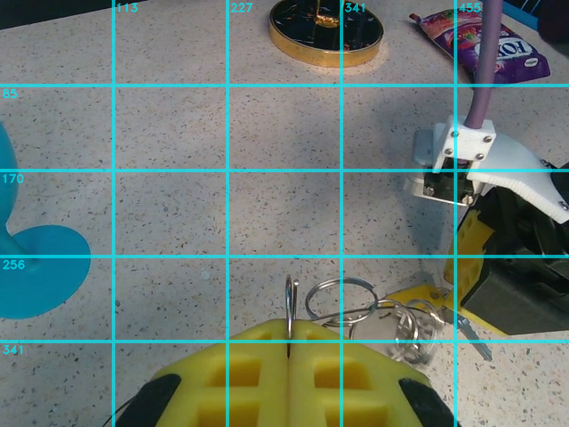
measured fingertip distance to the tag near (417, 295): 203 millimeters
